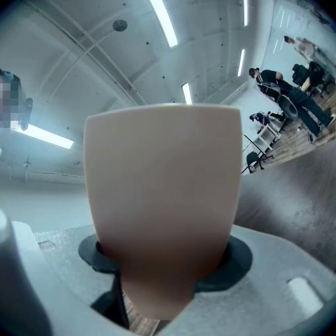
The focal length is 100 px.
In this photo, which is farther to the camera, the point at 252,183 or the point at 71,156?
the point at 71,156

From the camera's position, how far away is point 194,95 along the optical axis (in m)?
3.574

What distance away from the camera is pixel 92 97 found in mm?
1533

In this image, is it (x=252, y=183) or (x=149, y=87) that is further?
(x=149, y=87)

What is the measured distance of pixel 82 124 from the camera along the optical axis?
5.761ft

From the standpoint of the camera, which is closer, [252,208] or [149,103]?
[252,208]

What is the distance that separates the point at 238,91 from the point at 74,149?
6.895m

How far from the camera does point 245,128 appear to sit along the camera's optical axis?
11.379ft

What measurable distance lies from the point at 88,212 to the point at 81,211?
0.214 meters

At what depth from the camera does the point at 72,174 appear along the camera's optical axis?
2.055m

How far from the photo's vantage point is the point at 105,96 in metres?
1.709

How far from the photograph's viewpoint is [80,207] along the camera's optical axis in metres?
2.059

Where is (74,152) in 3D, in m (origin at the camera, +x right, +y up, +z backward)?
(-2.391, 0.402, -1.934)

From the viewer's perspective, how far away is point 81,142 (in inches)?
78.97

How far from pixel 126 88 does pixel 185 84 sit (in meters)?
1.423

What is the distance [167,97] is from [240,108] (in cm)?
348.2

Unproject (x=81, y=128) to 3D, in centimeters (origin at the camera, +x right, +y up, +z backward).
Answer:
(-204.9, 95.9, -180.0)
